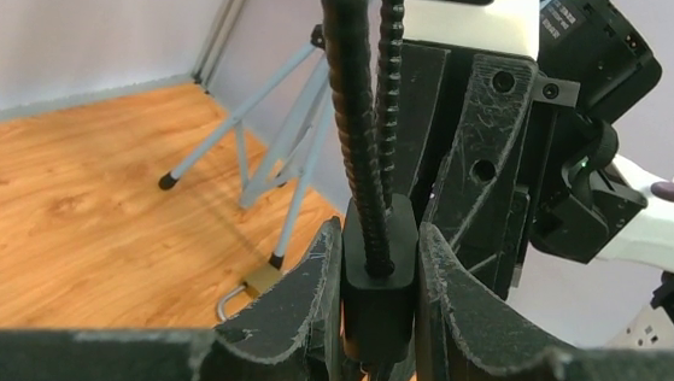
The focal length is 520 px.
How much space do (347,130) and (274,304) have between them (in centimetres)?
3.2

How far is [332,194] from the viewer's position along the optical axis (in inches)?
37.03

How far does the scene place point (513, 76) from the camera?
17.6 cm

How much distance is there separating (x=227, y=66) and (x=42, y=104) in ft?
1.109

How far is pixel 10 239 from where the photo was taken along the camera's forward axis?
1.942 feet

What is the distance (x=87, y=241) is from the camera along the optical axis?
0.635 m

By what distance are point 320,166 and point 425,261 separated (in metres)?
0.850

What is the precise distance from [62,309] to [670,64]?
785 millimetres

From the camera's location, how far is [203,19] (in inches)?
36.82

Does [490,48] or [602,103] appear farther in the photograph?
[602,103]

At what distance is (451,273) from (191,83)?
37.04 inches

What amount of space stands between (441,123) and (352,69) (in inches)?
4.44

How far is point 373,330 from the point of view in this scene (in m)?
0.129

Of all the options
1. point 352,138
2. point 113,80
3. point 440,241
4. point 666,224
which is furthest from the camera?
point 113,80

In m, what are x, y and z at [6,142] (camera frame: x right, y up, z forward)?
(-0.405, 0.060, 0.680)

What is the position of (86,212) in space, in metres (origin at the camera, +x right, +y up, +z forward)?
(-0.302, -0.026, 0.664)

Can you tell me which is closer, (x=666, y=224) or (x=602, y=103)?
(x=602, y=103)

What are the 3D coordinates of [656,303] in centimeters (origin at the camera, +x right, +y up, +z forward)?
(30.2, -10.7, 46.8)

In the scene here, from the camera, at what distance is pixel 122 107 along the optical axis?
2.732ft

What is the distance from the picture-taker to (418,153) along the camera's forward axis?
181 millimetres

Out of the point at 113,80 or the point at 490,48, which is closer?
the point at 490,48

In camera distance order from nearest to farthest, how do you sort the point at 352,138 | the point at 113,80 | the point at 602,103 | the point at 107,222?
the point at 352,138
the point at 602,103
the point at 107,222
the point at 113,80

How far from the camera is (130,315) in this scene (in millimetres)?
597
